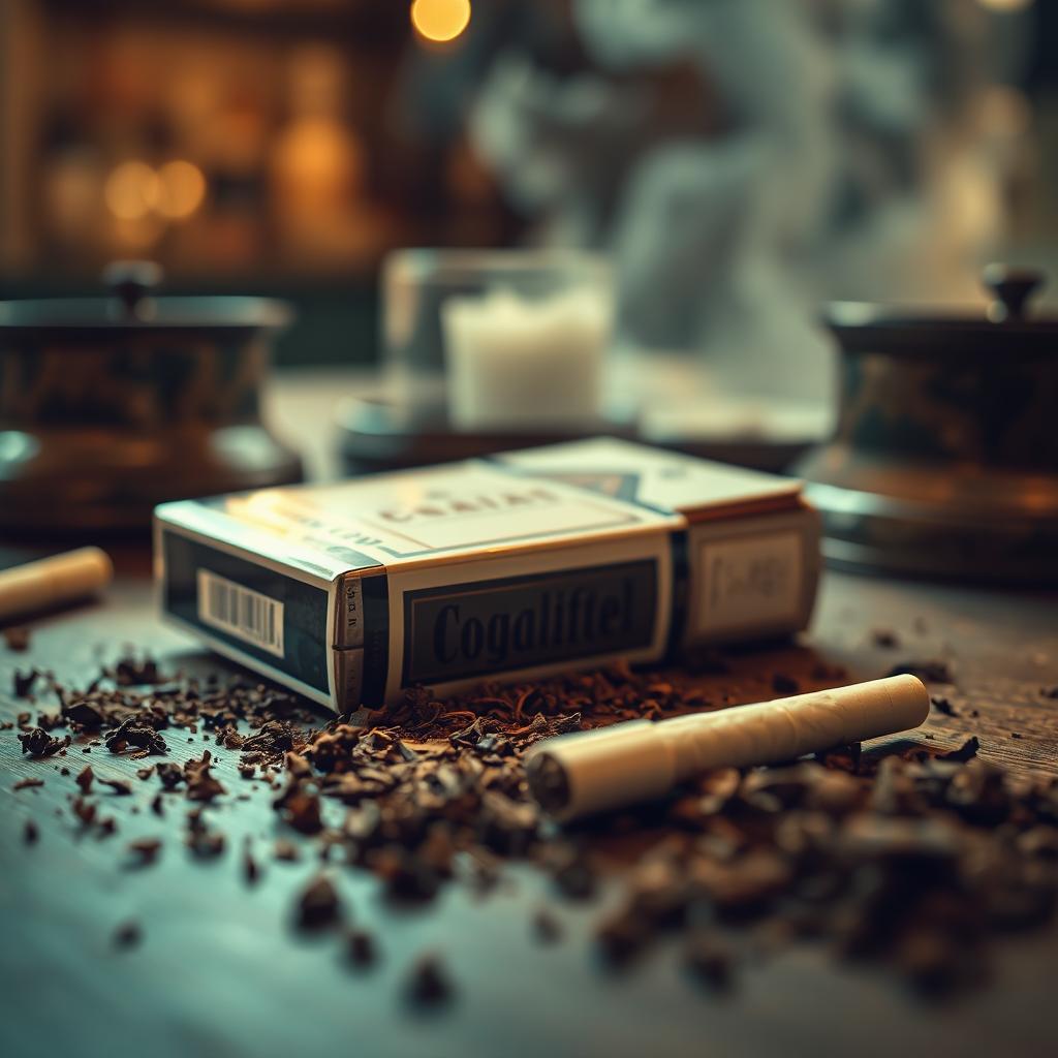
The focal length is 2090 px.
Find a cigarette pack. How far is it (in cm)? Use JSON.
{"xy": [488, 571], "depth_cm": 31.8}
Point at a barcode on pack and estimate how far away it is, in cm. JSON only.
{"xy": [240, 612], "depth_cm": 33.0}
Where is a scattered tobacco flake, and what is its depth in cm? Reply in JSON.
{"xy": [925, 671], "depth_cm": 33.9}
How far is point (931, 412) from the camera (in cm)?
39.6
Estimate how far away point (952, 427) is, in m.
0.394
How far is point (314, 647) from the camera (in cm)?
31.1
